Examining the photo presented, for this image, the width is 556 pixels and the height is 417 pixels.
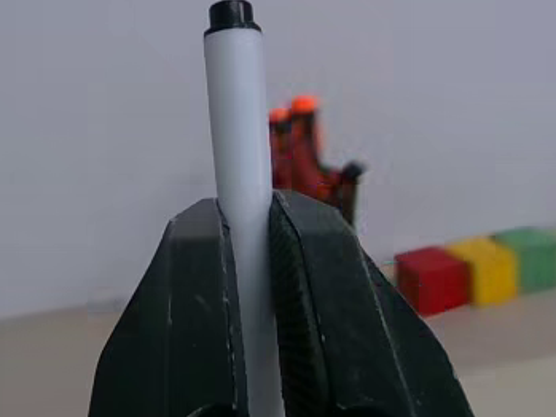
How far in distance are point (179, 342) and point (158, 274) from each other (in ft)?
0.038

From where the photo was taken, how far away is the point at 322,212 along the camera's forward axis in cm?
8.6

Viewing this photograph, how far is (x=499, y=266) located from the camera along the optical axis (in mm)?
539

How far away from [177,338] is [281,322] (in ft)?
0.068

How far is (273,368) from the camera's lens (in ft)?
0.301

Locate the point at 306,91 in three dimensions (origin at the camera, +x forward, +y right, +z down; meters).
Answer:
(0.578, 0.025, -0.107)

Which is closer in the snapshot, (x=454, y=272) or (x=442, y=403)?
(x=442, y=403)

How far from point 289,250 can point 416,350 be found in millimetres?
19

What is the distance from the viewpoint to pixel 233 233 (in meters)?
0.093

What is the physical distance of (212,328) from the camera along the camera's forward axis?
66 millimetres

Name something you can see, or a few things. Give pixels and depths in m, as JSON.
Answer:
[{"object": "white marker", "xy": [236, 175], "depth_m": 0.093}]

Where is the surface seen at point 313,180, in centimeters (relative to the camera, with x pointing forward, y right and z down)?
(47.7, 2.5, -2.1)

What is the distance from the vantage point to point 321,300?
0.226 ft

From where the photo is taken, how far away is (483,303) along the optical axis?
54.1 centimetres

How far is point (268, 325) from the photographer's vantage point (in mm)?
92
